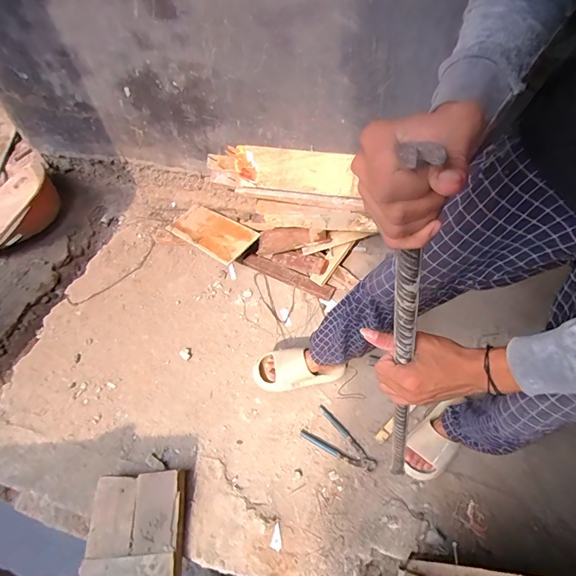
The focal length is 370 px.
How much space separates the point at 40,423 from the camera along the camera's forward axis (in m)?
1.185

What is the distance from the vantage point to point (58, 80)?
1.489 m

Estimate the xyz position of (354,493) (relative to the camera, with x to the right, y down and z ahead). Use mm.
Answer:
(185, 575, 1032)

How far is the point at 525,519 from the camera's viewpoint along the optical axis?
973 mm

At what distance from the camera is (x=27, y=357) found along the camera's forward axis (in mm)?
1305

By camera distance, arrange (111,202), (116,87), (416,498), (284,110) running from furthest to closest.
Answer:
1. (111,202)
2. (116,87)
3. (284,110)
4. (416,498)

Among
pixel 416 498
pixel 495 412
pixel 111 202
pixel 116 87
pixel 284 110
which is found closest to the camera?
pixel 495 412

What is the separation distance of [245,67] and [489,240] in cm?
97.4

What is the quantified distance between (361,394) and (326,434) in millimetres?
170

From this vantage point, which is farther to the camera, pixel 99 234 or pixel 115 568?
pixel 99 234

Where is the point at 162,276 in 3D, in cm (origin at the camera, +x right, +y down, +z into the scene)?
(-51.6, -4.7, 151.7)

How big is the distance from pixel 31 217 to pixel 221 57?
3.624 feet

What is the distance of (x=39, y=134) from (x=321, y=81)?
1.331 m

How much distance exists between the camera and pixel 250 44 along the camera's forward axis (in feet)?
3.634

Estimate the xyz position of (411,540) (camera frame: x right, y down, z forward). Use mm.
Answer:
(324, 661, 963)

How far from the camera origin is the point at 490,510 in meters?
0.988

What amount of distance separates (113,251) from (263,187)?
768 millimetres

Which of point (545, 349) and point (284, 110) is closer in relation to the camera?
point (545, 349)

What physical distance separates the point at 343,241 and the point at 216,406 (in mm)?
719

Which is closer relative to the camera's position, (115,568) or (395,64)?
(115,568)

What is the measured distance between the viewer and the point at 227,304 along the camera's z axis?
4.675ft

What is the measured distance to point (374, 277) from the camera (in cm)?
68.9

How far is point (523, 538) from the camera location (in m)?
0.950
